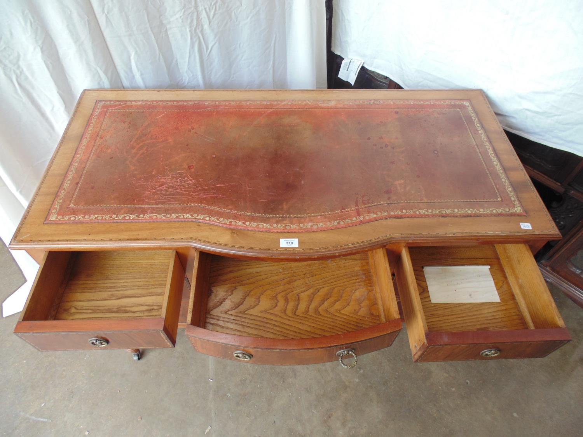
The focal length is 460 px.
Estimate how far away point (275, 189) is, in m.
0.988
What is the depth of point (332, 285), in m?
1.087
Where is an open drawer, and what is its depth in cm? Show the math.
Location: (291, 308)
Endpoints: (189, 310), (396, 305)
Size in pixels = sqrt((396 - 189)^2 + (310 - 305)^2) = 207 px
Actual size ≈ 46.1 cm
Distance from the camera = focal length * actual size / size in pixels = 460 * 46.1 / 207 = 102.4 cm
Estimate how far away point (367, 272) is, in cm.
110.6
